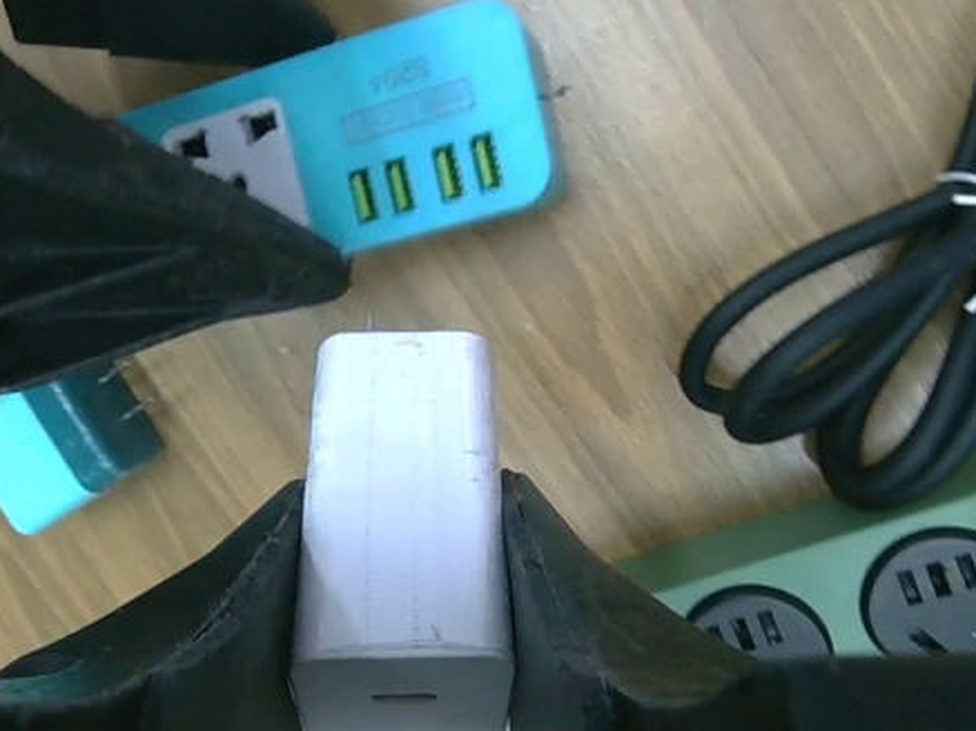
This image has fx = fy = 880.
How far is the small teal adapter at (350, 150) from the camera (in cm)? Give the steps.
Real span ≈ 4.8 cm
Opposite edges: (318, 50), (381, 246)
Span in the image = √((381 − 318)² + (246 − 50)²) = 206 px
Depth = focal length × real span ÷ span in the image = 880 × 4.8 ÷ 206 = 20.5 cm
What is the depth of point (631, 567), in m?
0.235
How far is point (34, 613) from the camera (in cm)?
29.8
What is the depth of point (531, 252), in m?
0.235
